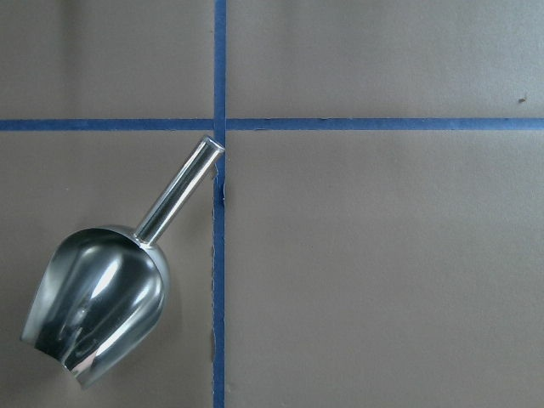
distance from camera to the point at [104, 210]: 345 mm
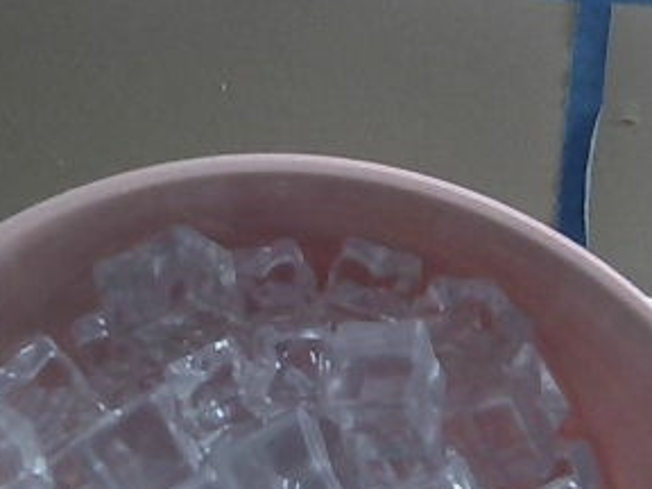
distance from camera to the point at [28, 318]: 229 mm
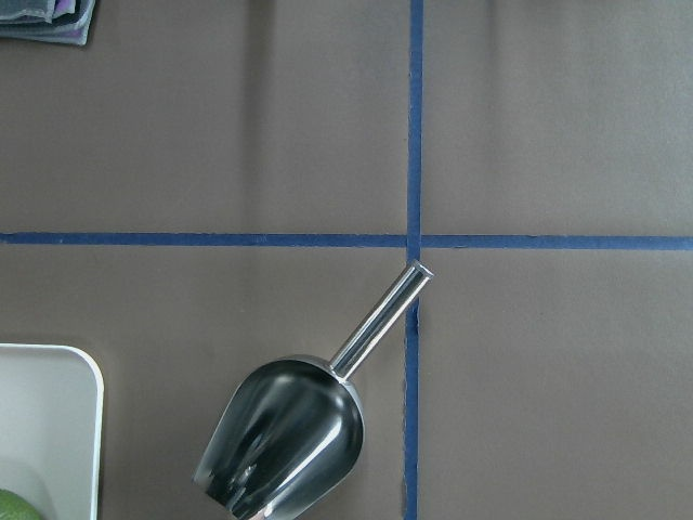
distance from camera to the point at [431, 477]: 375 mm
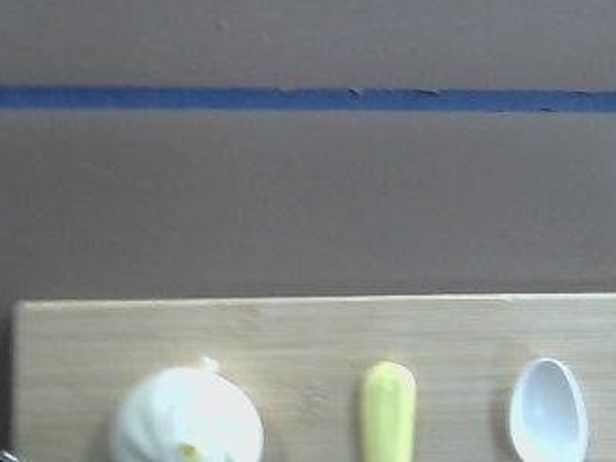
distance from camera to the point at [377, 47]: 387 mm
